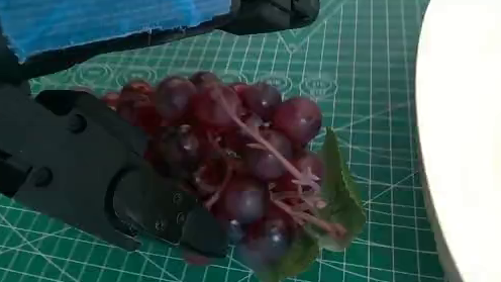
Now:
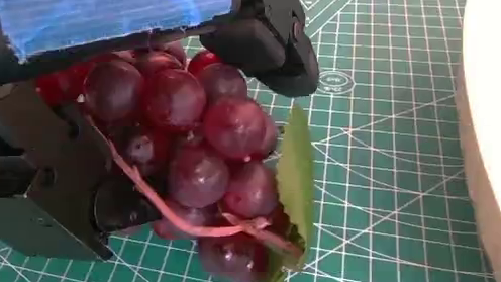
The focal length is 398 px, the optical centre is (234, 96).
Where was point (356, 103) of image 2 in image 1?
[337, 105]
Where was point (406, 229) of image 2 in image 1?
[377, 216]
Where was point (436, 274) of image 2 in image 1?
[401, 253]
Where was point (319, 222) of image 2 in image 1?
hidden
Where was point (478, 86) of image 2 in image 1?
[424, 94]
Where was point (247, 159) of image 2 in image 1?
moved
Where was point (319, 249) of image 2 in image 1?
hidden
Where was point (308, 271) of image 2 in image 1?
hidden
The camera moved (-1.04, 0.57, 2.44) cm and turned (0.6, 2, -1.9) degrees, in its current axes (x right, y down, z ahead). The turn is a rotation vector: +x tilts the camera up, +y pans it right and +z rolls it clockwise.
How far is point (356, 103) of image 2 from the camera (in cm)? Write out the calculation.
Match in image 1: (337, 105)
Lens distortion: small
With the camera's turn undone = (337, 105) rotated by (-0.6, -2, 1.9) degrees = (322, 112)
Parallax in x = 322 - 356 = -34 px
Pixels from centre = 322 - 234 = 88 px
Depth = (focal length * move right - pixels from centre * move ahead) / parallax = (398 * (-1.04) - 88 * 2.44) / (-34) = (-413.92 - 214.72) / (-34) = -628.64 / (-34) = 18.5 cm
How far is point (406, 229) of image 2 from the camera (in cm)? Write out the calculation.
Match in image 1: (377, 216)
Lens distortion: small
With the camera's turn undone = (377, 216) rotated by (-0.6, -2, 1.9) degrees = (358, 224)
Parallax in x = 358 - 406 = -48 px
Pixels from centre = 358 - 234 = 124 px
Depth = (focal length * move right - pixels from centre * move ahead) / parallax = (398 * (-1.04) - 124 * 2.44) / (-48) = (-413.92 - 302.56) / (-48) = -716.48 / (-48) = 14.9 cm
